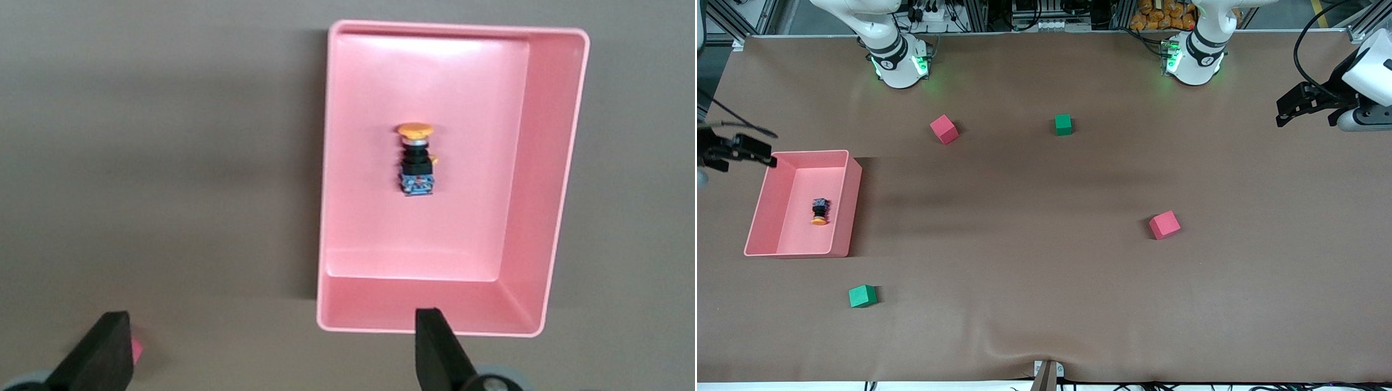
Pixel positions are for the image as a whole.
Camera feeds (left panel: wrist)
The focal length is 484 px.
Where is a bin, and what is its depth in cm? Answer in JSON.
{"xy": [556, 177], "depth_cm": 48.7}
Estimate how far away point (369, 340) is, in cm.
62.7
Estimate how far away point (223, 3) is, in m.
0.534
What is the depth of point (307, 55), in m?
0.546
